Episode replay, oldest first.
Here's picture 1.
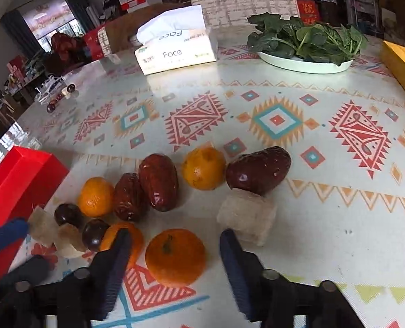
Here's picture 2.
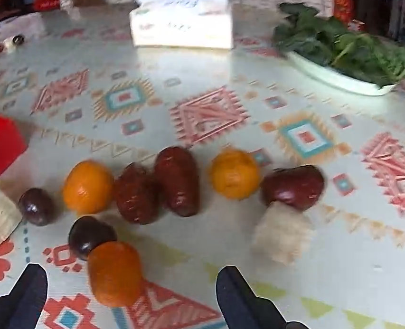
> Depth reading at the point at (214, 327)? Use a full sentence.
The camera is separated from the point at (214, 327) by 13.5cm.
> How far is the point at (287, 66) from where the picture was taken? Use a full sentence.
The distance between the lens and the point at (287, 66) is 35.3cm.
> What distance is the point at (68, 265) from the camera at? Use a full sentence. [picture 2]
The camera sees the point at (68, 265) at a depth of 15.6cm.
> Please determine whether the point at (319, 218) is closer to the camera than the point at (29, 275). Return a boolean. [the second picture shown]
False
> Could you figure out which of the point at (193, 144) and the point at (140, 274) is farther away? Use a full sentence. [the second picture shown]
Of the two, the point at (193, 144) and the point at (140, 274), the farther is the point at (193, 144).
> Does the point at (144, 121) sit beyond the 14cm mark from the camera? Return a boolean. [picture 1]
True
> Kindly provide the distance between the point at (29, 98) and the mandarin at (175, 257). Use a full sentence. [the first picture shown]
In the real scene, the point at (29, 98) and the mandarin at (175, 257) are separated by 467.7cm, point to point.
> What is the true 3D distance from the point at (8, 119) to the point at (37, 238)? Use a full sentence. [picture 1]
The vector from the point at (8, 119) to the point at (37, 238) has a length of 479.8cm.
